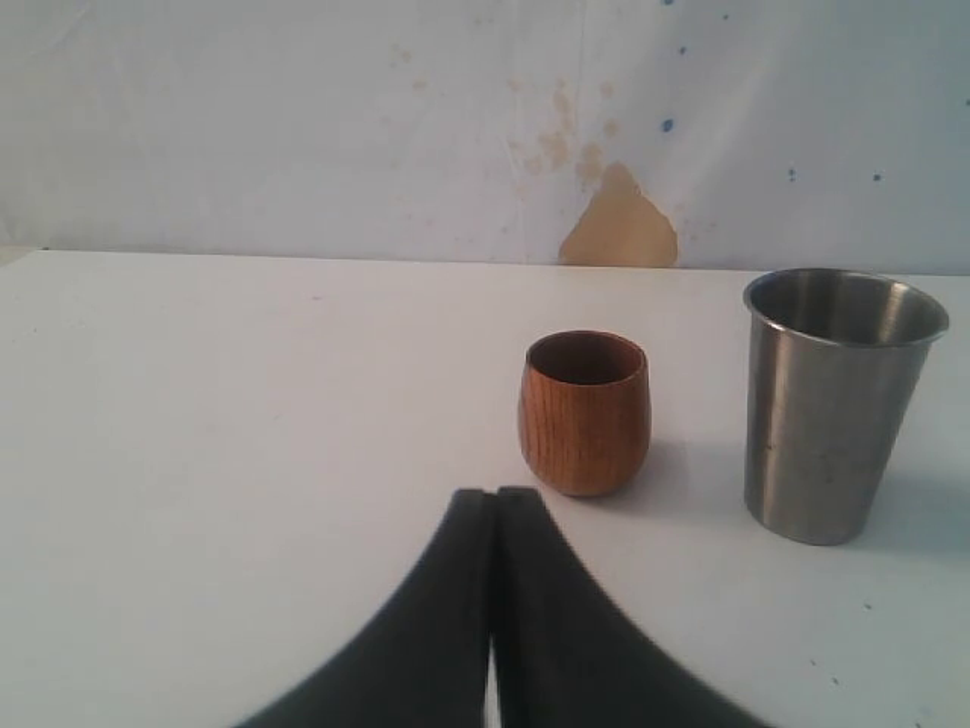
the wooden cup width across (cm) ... 7.0
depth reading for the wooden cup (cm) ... 37.7
